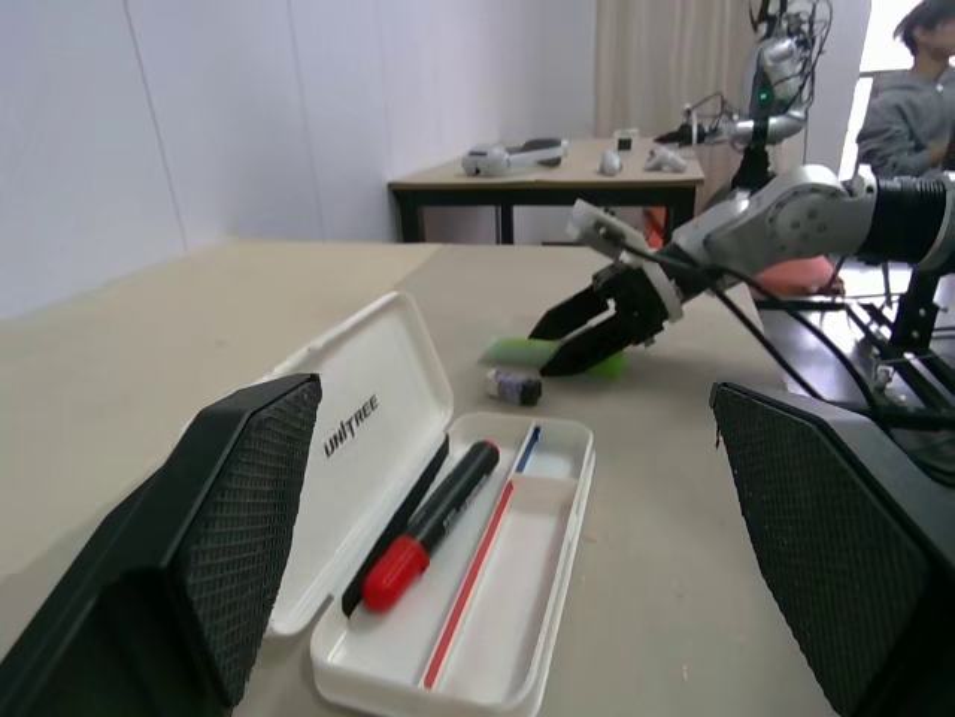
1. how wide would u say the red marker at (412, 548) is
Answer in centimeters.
I'd put it at 1.8 cm.
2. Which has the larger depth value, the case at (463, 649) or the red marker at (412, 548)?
Farther: the red marker
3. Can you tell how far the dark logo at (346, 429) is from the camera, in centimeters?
Approximately 28.0 cm.
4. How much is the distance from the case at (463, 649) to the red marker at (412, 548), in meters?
Looks like 0.052 m.
